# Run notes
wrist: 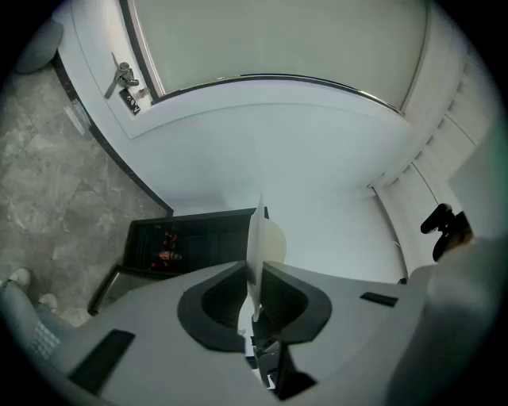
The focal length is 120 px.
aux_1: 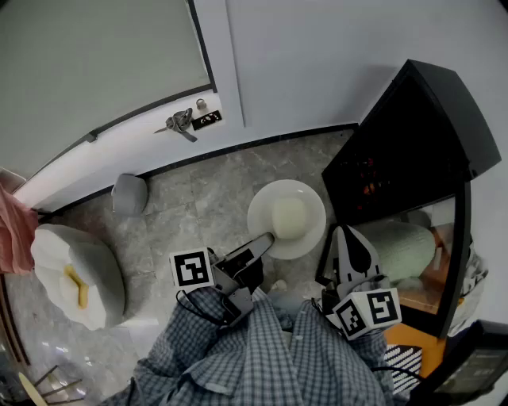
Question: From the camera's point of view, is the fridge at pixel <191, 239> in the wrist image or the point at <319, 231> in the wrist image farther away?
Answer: That's the point at <319, 231> in the wrist image.

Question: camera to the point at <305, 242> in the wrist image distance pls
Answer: Looks like 102.5 cm.

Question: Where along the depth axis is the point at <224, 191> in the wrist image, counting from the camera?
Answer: The point at <224, 191> in the wrist image sits about 101.3 cm away.

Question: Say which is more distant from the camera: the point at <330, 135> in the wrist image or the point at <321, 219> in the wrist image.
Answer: The point at <321, 219> in the wrist image is further.

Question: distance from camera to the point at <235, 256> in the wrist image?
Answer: The point at <235, 256> in the wrist image sits about 83.4 cm away.

